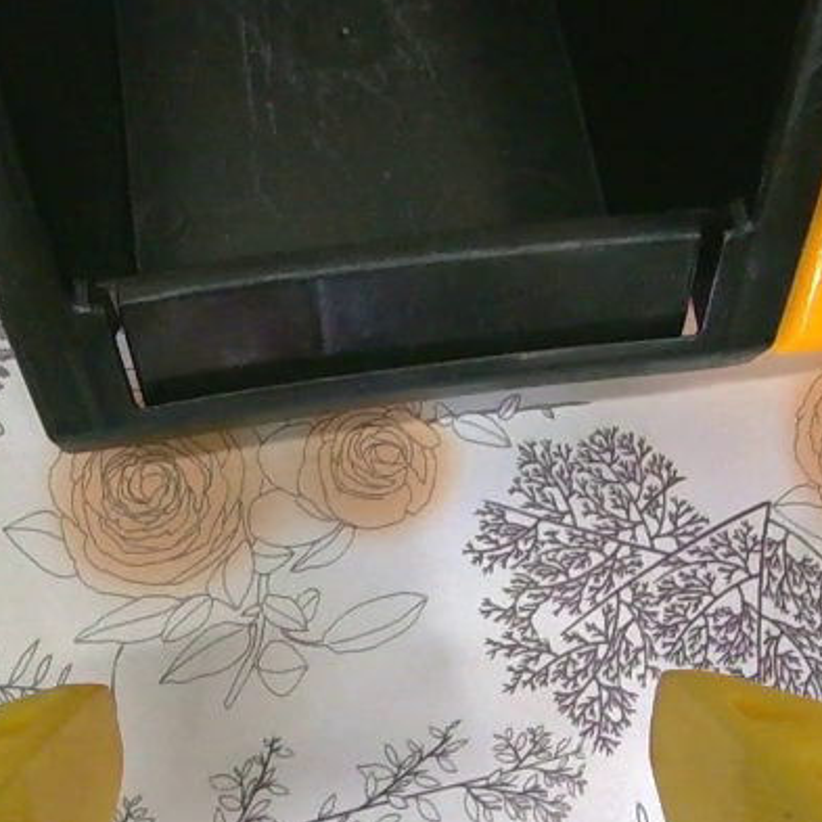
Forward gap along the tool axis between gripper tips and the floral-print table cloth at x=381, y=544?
60 mm.
